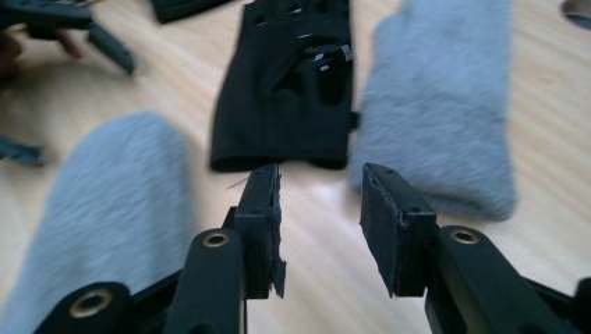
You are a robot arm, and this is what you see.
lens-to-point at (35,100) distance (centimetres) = 24.1
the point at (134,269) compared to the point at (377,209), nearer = point at (377,209)
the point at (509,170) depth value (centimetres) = 15.4
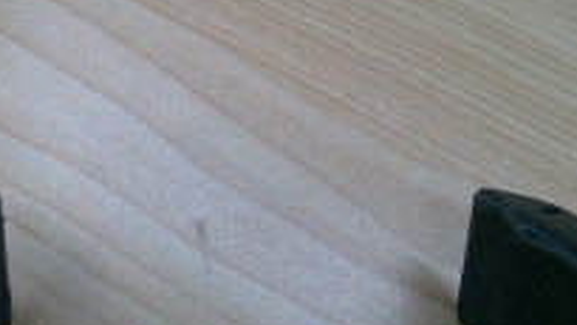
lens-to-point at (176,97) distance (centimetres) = 12.4
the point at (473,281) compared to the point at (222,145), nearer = point at (473,281)
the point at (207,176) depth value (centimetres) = 11.6
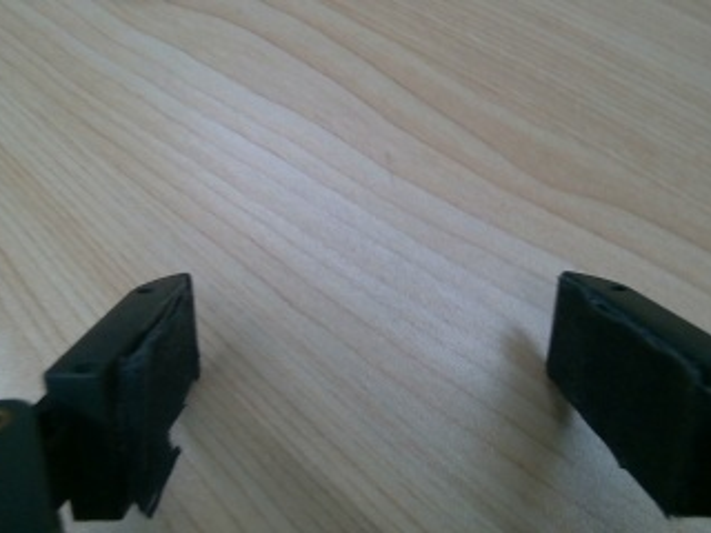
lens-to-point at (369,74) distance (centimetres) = 14.5
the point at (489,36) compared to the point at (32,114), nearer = point at (32,114)
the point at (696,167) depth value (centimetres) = 13.4
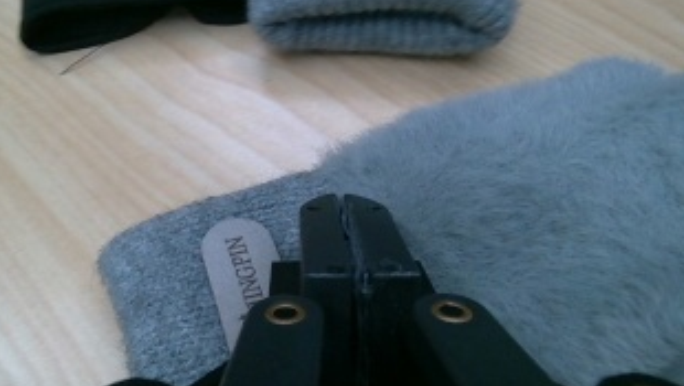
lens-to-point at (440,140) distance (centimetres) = 14.3
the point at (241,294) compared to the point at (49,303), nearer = point at (241,294)
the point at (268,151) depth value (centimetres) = 15.5
